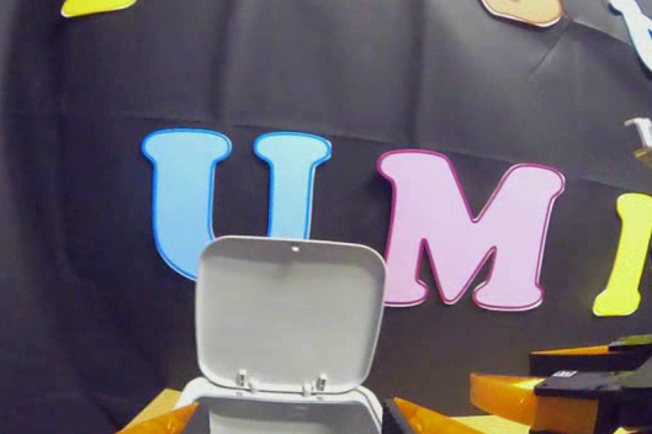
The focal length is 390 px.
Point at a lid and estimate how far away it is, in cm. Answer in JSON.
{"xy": [289, 295], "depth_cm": 39.5}
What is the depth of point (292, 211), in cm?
68.0
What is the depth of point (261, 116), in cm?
66.5
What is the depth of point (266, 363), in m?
0.412
